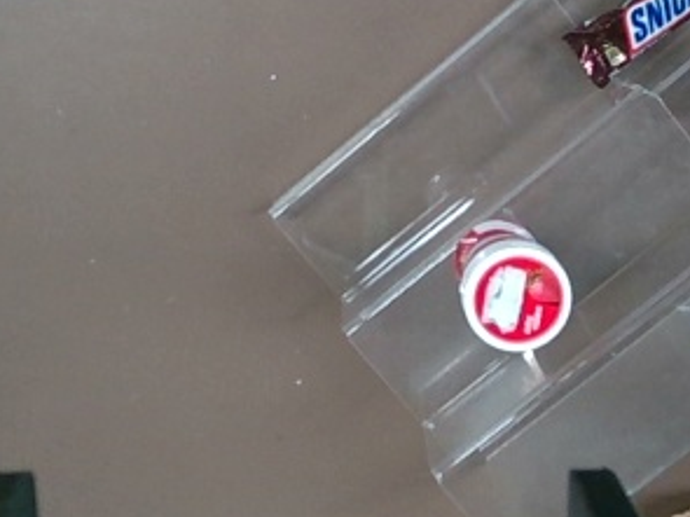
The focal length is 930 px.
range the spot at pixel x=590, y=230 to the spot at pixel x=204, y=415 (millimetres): 289
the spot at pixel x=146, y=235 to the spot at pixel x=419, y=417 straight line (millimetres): 220
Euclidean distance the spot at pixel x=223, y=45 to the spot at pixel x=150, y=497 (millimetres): 316
